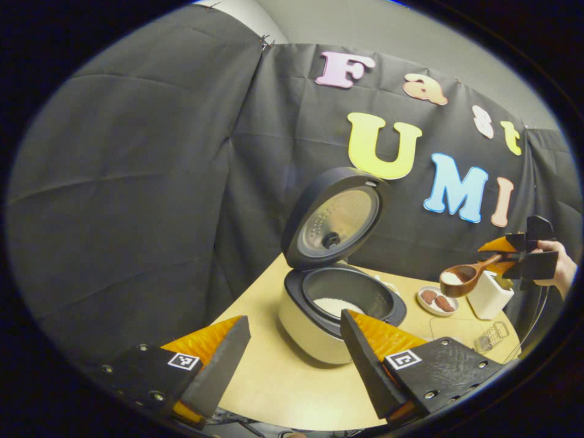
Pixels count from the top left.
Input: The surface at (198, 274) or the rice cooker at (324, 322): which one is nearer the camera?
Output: the rice cooker at (324, 322)
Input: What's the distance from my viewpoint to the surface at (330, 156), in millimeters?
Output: 824 mm
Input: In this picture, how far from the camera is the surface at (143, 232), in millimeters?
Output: 545 mm
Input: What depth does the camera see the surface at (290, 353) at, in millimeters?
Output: 334 mm
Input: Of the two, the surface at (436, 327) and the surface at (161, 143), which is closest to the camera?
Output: the surface at (436, 327)
